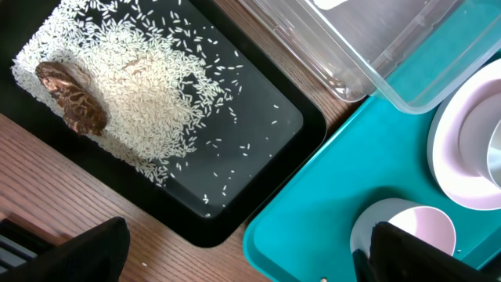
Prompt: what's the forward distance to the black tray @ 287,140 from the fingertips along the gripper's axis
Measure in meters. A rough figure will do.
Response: 0.19 m

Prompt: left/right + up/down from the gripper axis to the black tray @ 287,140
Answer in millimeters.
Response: right: 41 mm, down: 52 mm

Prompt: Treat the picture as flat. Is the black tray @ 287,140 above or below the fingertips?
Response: above

